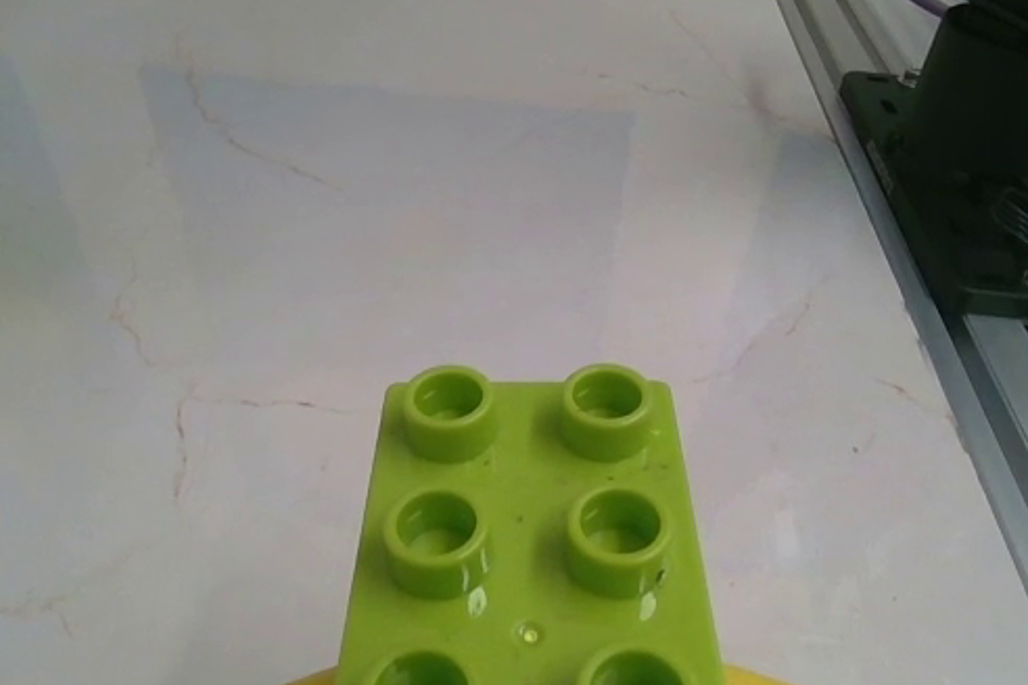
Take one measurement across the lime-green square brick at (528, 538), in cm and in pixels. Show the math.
True size ≈ 3.3 cm
Opposite edges: (360, 541), (697, 537)
Size in the image = √((697 − 360)² + (541 − 537)²) = 337 px
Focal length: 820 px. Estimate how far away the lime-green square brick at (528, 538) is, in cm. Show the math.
Depth = focal length × true size ÷ size in the image = 820 × 3.3 ÷ 337 = 8.0 cm
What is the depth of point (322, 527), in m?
0.207
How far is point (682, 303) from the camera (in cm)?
28.6
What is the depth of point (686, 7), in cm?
51.3
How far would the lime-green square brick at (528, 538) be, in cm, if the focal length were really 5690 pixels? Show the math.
Depth = focal length × true size ÷ size in the image = 5690 × 3.3 ÷ 337 = 55.7 cm
